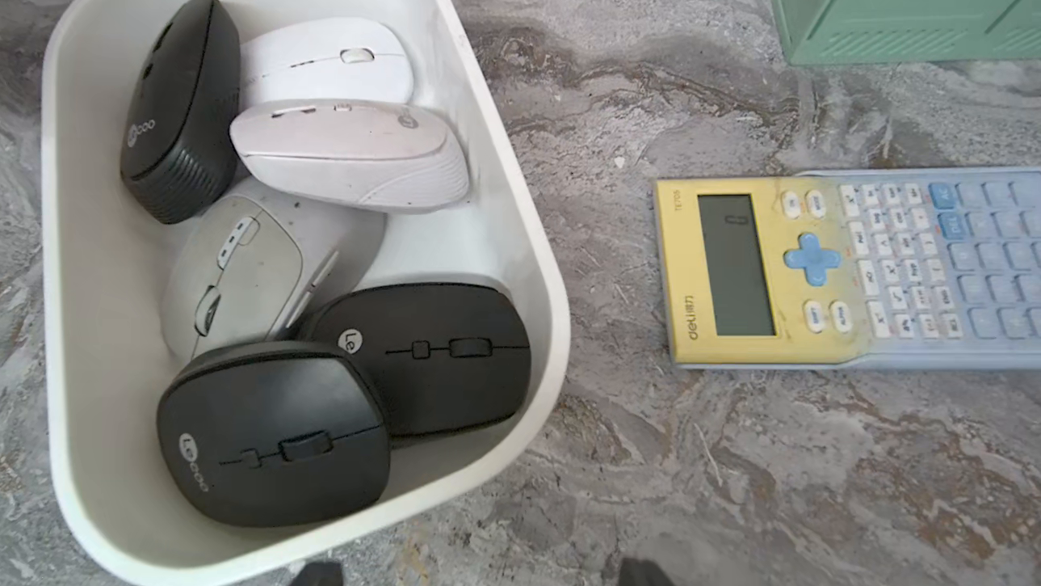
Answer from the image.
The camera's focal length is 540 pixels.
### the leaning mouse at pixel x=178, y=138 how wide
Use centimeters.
4.6 centimeters

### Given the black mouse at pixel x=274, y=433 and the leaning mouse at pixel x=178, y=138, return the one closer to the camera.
The black mouse

